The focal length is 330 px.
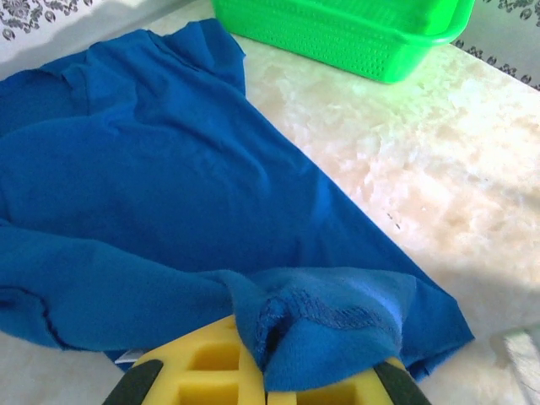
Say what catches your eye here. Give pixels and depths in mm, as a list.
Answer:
- basket [354,34]: 398 mm
- t-shirt [169,194]: 374 mm

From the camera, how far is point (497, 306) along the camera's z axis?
0.320m

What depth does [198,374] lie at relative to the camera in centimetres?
6.0

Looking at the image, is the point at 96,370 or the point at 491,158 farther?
the point at 491,158

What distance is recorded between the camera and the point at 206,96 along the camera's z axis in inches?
16.98

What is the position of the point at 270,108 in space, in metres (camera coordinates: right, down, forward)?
(0.008, -0.129, 0.441)

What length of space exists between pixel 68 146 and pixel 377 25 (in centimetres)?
38.4

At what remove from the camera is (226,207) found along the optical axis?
1.206 feet

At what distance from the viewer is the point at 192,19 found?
20.97 inches

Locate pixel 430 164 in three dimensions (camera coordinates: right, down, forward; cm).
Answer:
(20.2, -4.9, 40.1)

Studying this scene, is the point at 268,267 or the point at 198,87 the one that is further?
the point at 198,87

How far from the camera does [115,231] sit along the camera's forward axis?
35.1cm

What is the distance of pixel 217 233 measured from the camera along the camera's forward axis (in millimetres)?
352

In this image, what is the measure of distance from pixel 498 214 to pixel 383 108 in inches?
7.47

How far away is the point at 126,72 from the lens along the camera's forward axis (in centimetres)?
44.6

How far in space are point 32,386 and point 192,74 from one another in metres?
0.377

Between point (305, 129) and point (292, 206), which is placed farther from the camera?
point (305, 129)

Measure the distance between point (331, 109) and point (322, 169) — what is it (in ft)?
0.324
